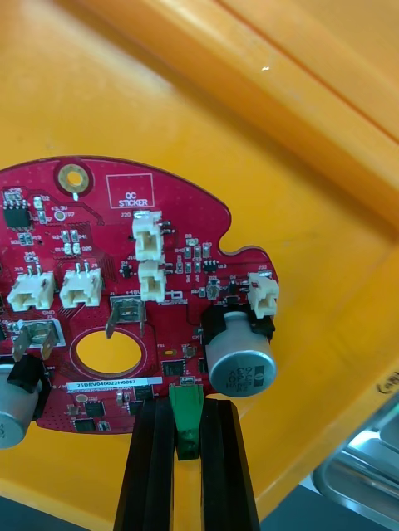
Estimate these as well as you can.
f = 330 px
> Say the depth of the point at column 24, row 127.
Around 19.8 centimetres
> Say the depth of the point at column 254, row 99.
Around 15.5 centimetres
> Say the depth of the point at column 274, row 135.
Around 19.5 centimetres
